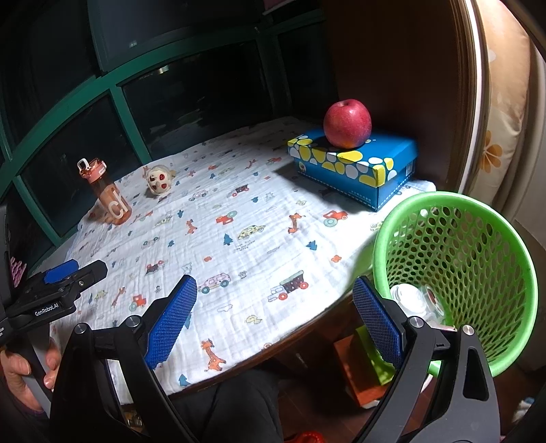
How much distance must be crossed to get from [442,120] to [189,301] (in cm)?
42.4

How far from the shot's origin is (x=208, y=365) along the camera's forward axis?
19.9cm

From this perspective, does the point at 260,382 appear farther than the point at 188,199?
No

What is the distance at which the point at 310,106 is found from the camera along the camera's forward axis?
745 millimetres

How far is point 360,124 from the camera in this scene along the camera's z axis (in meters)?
0.29

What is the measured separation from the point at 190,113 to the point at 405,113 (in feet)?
2.38

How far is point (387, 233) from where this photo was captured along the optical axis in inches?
8.73

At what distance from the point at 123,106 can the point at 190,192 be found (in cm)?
46.0

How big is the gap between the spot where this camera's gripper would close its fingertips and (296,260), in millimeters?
171

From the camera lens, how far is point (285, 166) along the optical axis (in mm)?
521

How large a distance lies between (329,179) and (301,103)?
0.57 meters

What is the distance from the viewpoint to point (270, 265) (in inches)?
11.86

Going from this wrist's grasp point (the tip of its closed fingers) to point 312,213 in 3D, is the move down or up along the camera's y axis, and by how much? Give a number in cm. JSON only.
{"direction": "up", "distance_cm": 4.8}

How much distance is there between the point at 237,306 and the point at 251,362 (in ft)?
0.26

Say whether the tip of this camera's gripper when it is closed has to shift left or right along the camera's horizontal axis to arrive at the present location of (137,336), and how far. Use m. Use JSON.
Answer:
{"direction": "left", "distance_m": 0.055}

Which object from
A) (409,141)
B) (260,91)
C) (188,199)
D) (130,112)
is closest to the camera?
(409,141)

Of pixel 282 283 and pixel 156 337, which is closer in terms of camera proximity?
pixel 156 337

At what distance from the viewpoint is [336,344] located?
16.57 inches

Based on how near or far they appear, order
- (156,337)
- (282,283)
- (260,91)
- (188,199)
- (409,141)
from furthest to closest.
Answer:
(260,91) → (188,199) → (409,141) → (282,283) → (156,337)

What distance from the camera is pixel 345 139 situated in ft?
1.02

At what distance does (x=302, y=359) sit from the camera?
0.34 metres

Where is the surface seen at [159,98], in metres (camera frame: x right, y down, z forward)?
(-0.429, -0.453, 0.599)

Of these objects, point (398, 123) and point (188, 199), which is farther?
point (188, 199)

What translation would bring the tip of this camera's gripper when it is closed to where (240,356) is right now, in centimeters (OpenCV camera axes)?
(-4.0, 12.2, 7.5)

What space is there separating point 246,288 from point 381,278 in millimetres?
178

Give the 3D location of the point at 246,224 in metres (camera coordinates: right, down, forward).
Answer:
(-0.052, 0.009, 0.388)

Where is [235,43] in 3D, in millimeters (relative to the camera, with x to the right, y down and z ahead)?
(-157, -707, 607)
